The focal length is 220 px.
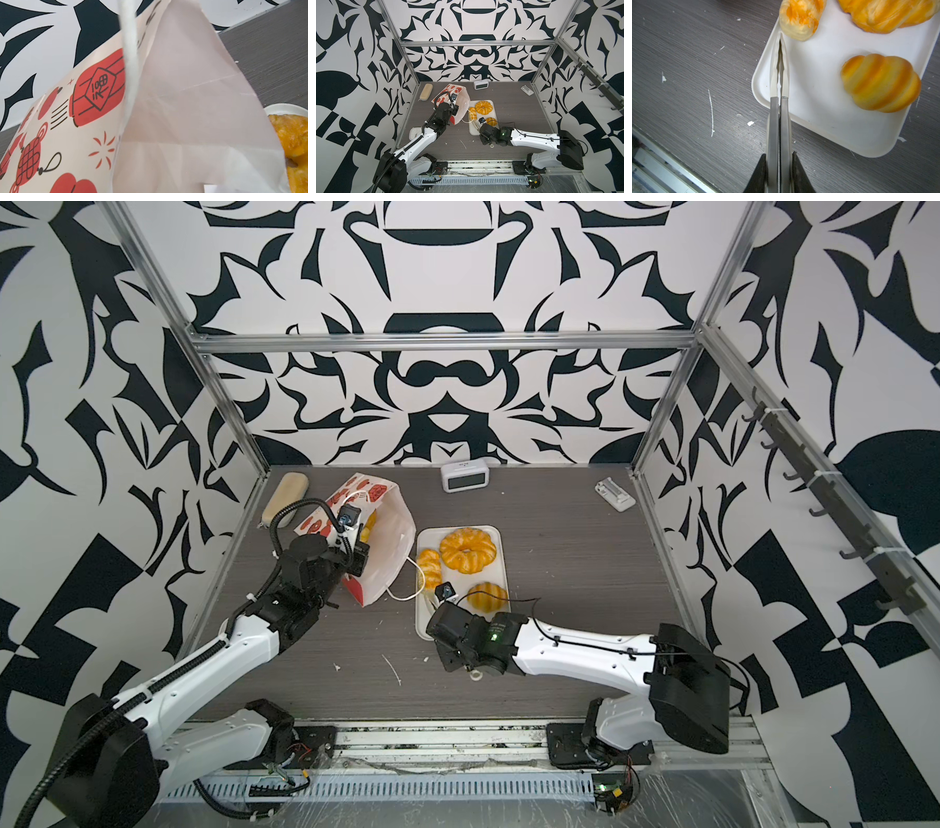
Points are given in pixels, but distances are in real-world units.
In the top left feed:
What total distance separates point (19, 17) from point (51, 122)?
1.117 ft

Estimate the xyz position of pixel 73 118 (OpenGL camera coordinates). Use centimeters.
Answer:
(-5.5, -1.4, -14.3)

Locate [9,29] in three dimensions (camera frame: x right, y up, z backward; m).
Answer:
(-0.288, 0.127, -0.392)

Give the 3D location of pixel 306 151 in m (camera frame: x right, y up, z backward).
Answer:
(0.184, -0.066, -0.327)

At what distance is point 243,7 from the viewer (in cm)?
64.9

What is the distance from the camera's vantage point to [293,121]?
34.9 cm

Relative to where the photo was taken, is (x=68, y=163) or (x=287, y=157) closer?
(x=68, y=163)

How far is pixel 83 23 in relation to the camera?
460mm

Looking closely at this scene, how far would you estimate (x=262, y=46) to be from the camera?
1.789 feet

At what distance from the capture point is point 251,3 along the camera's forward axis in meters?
0.65

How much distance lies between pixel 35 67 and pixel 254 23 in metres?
0.53

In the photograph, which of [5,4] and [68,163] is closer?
[68,163]

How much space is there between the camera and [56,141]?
0.14 metres

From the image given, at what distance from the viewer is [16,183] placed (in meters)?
0.14

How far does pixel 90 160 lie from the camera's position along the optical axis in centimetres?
11.0

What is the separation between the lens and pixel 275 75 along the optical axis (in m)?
0.48

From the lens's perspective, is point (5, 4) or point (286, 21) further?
point (286, 21)

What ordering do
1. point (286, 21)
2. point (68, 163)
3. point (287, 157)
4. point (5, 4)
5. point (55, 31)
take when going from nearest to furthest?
point (68, 163) → point (287, 157) → point (5, 4) → point (55, 31) → point (286, 21)

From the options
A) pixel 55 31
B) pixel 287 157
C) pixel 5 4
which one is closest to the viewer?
pixel 287 157

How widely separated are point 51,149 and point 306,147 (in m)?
0.32

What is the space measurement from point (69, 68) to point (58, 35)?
7.5 centimetres

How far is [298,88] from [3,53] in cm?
55.8

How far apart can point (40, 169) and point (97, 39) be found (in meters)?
0.40
